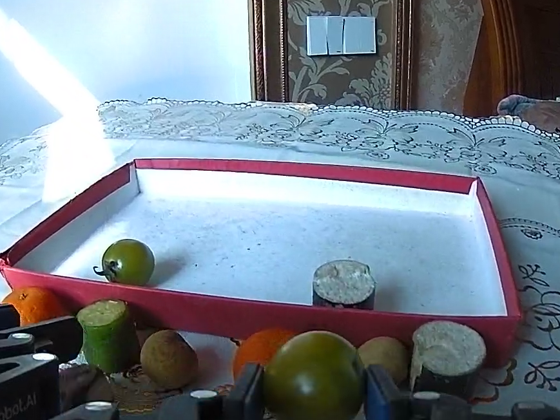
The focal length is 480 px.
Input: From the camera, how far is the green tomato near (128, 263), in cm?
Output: Somewhere near 28.6 cm.
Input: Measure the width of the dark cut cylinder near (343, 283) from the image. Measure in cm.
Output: About 3.3 cm, judging by the image.
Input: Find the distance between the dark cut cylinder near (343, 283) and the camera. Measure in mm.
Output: It's 255 mm away.
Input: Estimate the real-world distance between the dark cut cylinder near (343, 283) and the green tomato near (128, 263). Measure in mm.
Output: Somewhere around 135 mm.
